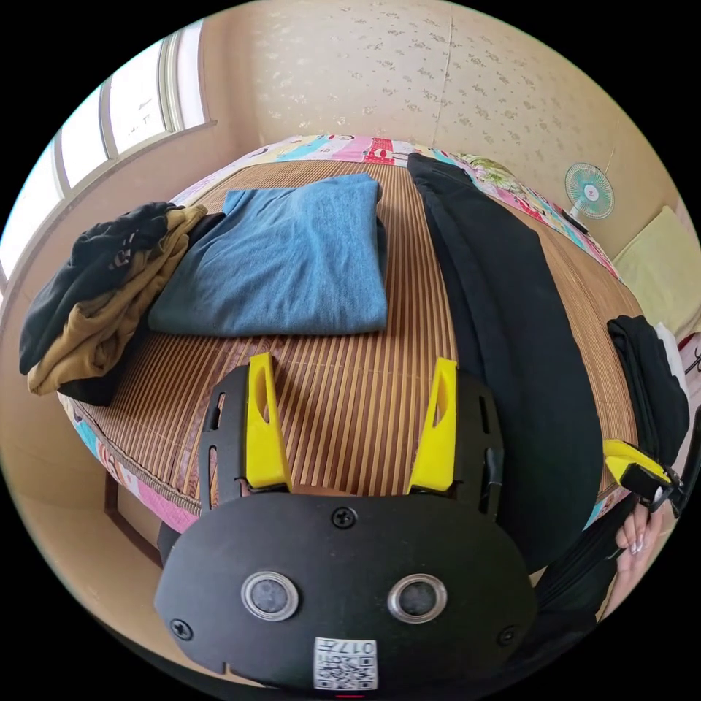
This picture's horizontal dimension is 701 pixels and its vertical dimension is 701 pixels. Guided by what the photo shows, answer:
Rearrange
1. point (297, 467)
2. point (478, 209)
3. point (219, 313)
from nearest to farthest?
point (297, 467) < point (219, 313) < point (478, 209)

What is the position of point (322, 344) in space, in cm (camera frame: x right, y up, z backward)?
(-3.0, 1.3, -20.1)

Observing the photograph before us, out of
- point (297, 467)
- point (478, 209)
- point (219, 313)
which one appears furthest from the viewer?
point (478, 209)

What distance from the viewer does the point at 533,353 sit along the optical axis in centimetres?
16.1

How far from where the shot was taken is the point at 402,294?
22.9cm

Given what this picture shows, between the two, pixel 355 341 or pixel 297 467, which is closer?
pixel 297 467

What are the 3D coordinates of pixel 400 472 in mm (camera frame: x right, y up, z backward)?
(37, -90, -146)

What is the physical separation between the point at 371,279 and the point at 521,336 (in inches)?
6.45

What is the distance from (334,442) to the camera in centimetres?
15.6

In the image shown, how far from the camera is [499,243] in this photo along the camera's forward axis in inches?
9.39

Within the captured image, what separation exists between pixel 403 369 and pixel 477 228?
26.5 cm

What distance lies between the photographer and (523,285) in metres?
0.20

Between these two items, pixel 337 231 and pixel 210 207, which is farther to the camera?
pixel 210 207

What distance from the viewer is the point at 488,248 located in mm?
230

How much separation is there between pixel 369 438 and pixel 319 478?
5.1 centimetres

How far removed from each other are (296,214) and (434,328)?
25.8 centimetres

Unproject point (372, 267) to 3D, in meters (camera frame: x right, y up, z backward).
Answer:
(0.018, 0.084, -0.181)

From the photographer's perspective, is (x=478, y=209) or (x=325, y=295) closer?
(x=325, y=295)

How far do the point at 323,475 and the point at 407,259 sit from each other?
0.27m

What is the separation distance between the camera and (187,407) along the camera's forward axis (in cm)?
16.5

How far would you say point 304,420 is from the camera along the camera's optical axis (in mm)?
166

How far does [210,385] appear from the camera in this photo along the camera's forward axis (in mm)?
178

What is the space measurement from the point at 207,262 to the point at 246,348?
152mm
